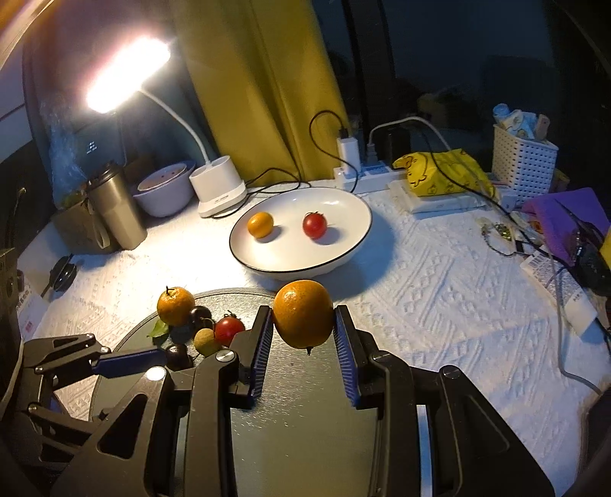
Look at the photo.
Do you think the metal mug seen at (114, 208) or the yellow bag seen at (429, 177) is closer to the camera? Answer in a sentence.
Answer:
The yellow bag is closest.
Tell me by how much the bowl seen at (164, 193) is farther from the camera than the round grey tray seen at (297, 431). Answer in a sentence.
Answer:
My estimate is 259 mm.
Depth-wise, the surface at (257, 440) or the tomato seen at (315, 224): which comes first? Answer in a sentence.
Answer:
The closer one is the surface at (257, 440).
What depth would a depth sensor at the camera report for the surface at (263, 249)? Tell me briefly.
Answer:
Approximately 298 mm.
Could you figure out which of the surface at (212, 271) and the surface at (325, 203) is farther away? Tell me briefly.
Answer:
Farther: the surface at (325, 203)
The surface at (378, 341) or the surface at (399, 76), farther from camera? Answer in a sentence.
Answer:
The farther one is the surface at (399, 76).
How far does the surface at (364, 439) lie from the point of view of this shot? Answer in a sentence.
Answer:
Its depth is about 118 mm.
